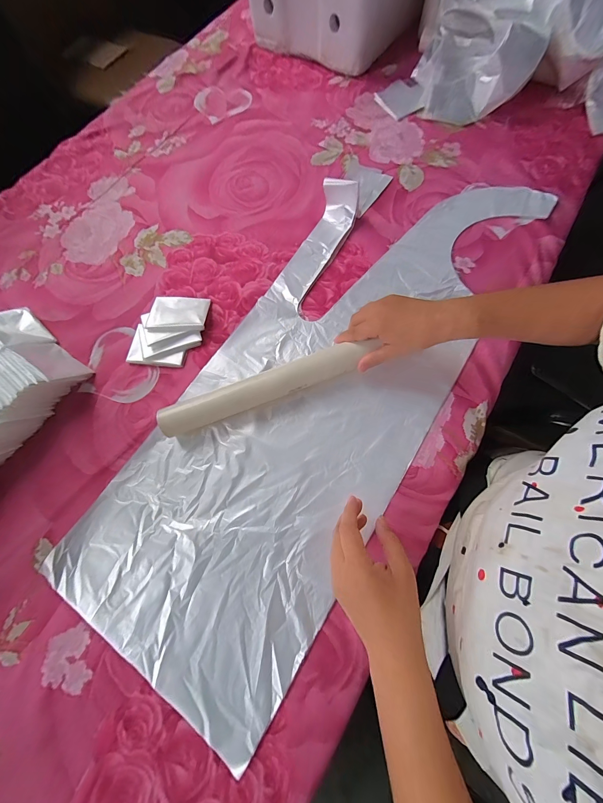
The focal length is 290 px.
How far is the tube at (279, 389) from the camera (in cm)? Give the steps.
Edge pixels: (158, 426), (377, 346)
Real span ≈ 30.6 cm
Span in the image = sqrt((377 - 158)^2 + (426 - 346)^2) = 233 px
Distance = focal length * real span / span in the image = 290 * 30.6 / 233 = 38.1 cm
